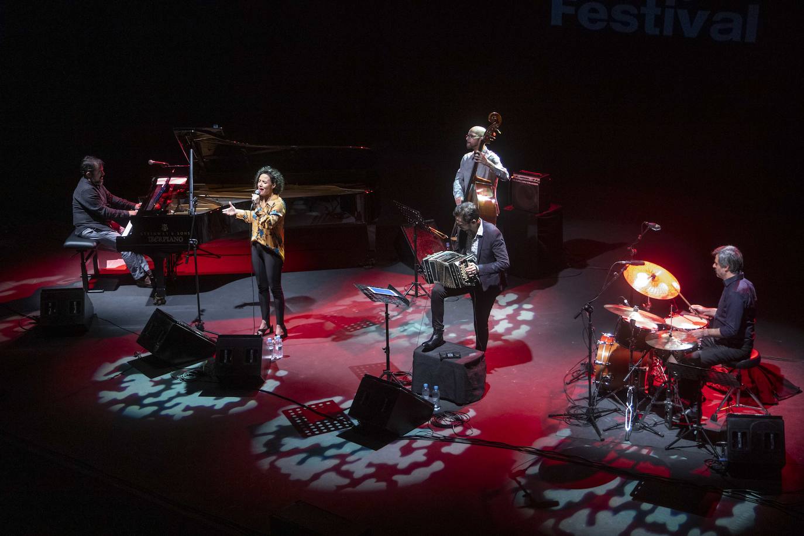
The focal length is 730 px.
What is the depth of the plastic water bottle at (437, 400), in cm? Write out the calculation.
Edges: (435, 385), (437, 412)
True span ≈ 22.2 cm
Apparent span = √((437 − 435)² + (412 − 385)²) = 27 px
Depth = focal length × true span / apparent span = 730 × 22.2 / 27 = 600.2 cm
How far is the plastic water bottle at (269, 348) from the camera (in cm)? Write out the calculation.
Edges: (268, 335), (271, 361)
True span ≈ 25.3 cm
Apparent span = √((271 − 268)² + (361 − 335)²) = 26 px
Depth = focal length × true span / apparent span = 730 × 25.3 / 26 = 710.3 cm
